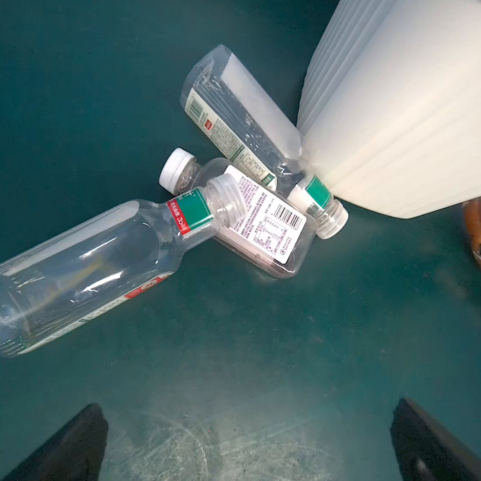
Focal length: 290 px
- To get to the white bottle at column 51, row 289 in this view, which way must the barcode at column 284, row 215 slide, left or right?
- Left
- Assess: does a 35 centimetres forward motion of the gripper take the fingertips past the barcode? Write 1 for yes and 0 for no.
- 1
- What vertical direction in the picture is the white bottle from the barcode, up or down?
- Down
